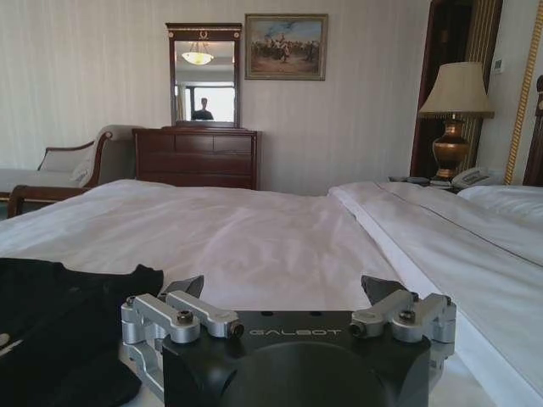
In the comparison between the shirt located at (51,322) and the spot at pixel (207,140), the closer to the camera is the shirt located at (51,322).
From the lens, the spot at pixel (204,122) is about 338 centimetres away.
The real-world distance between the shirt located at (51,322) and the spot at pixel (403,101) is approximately 346 centimetres.
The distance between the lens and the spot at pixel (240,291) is 59 centimetres.
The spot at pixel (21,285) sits 56 centimetres from the camera.
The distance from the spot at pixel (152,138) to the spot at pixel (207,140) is 51 centimetres.
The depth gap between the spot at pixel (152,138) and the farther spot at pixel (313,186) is 48 centimetres.
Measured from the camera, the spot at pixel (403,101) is 324 centimetres away.
